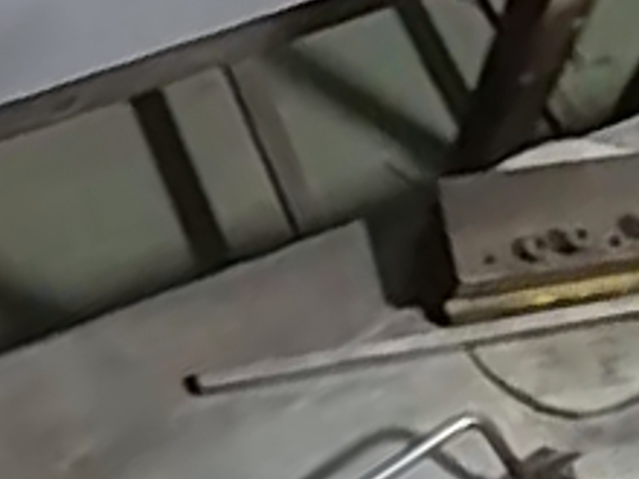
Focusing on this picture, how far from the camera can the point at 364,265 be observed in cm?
64.4

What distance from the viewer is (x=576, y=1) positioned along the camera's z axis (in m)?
0.634

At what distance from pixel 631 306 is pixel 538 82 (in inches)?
4.20

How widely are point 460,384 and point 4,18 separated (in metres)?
0.226

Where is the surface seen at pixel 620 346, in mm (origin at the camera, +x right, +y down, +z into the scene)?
(116, 41, 637)

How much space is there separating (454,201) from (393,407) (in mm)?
82

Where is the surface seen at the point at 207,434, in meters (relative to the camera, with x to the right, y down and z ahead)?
(-0.042, 0.073, 0.618)

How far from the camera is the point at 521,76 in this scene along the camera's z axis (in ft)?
2.236

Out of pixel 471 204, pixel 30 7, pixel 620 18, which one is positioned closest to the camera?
pixel 30 7

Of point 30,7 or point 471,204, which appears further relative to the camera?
point 471,204

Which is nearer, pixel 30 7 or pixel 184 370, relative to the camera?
pixel 30 7

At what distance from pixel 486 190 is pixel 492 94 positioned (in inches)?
3.78

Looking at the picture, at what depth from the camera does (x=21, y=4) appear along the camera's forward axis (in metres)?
0.515

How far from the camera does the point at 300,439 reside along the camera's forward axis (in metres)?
0.618

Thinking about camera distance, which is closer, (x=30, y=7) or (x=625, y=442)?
(x=30, y=7)

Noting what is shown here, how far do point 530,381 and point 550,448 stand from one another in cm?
2.6

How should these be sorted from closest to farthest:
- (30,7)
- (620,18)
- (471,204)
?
(30,7)
(471,204)
(620,18)

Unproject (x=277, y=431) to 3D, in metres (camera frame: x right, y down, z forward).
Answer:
(-0.016, 0.072, 0.618)

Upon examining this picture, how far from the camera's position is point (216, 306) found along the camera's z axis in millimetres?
632

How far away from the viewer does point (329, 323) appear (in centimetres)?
64.0

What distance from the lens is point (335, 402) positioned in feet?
2.041

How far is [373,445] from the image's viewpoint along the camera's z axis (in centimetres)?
61.6

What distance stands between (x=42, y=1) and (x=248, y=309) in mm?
165
